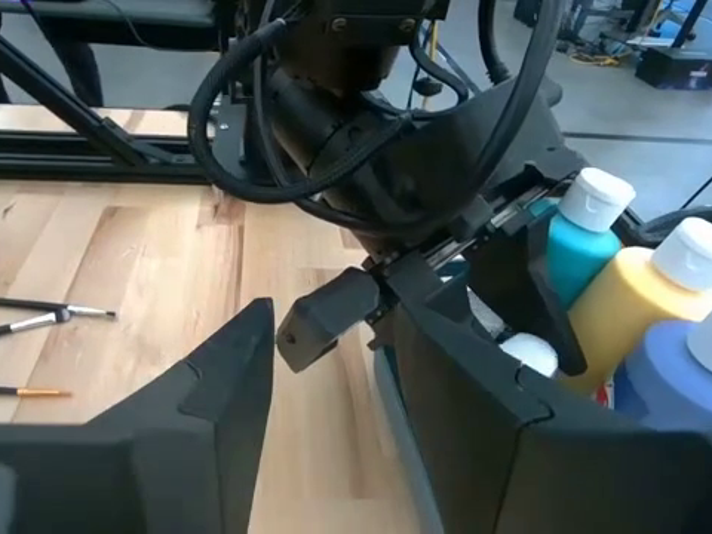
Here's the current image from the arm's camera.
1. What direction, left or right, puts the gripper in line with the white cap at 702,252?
The answer is right.
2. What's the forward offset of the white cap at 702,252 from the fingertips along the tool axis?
9.3 cm more.
